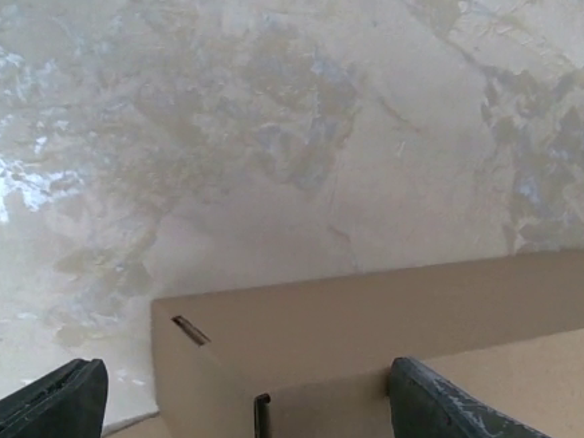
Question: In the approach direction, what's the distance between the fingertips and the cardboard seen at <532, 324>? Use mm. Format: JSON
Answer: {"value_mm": 31}

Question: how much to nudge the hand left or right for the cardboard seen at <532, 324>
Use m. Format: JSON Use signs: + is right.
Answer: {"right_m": 0.091}

